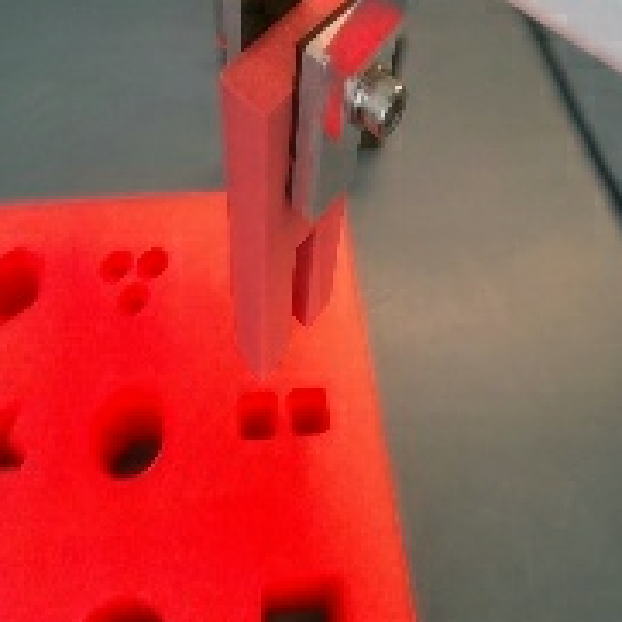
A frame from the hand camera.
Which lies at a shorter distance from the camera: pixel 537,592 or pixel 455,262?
pixel 537,592

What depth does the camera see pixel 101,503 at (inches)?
9.2

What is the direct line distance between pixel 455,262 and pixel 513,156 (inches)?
4.0

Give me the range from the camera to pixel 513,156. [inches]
17.0

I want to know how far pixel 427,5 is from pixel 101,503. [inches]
17.4

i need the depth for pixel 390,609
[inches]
9.2

